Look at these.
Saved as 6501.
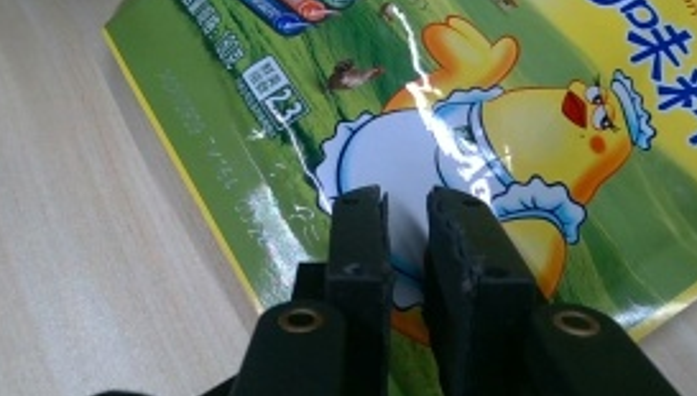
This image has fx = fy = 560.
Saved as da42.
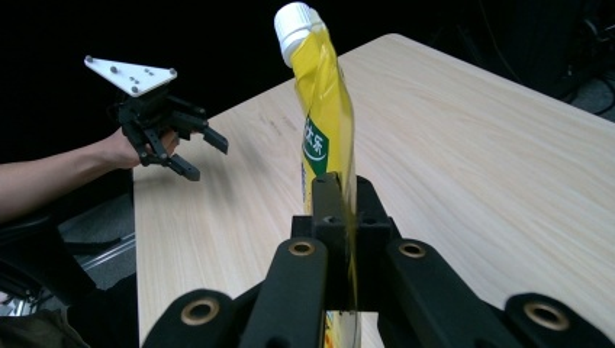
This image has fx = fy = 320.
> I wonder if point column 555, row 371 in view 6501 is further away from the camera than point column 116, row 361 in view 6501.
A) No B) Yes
A
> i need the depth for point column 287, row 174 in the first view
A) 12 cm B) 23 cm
A
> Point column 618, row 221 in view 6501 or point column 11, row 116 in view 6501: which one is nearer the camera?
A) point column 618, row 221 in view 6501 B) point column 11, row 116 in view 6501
A
